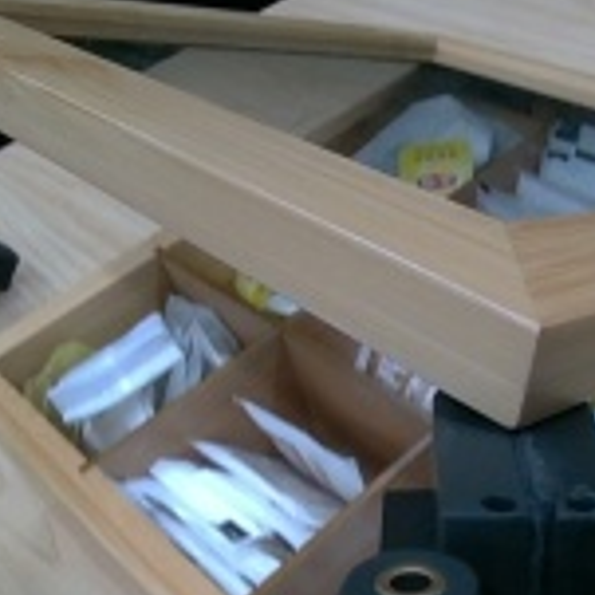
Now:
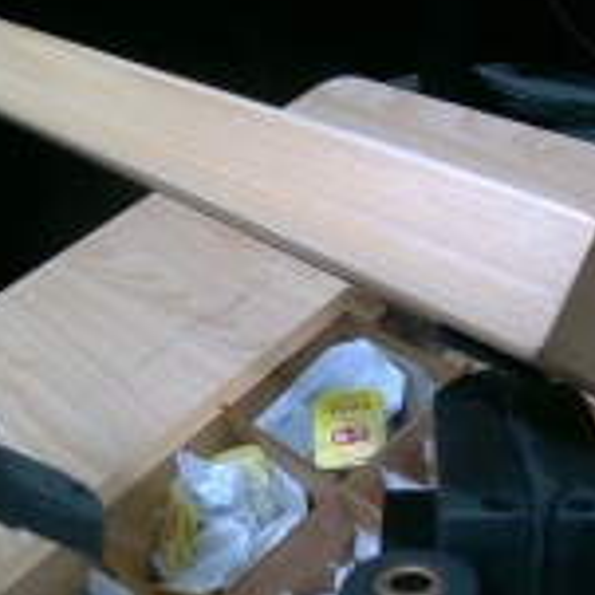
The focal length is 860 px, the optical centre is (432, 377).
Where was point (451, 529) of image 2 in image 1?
on the gripper
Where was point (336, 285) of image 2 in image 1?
hidden
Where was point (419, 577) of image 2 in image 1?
on the gripper
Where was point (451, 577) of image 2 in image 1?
on the gripper
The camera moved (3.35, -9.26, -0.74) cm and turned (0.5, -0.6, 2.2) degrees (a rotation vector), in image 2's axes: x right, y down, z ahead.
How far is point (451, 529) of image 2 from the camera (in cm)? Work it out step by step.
In image 1: it moves with the camera, so can't triangulate
Depth ≈ 7.7 cm
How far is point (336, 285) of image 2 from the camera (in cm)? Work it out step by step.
In image 1: hidden, so can't triangulate
Depth ≈ 50.0 cm
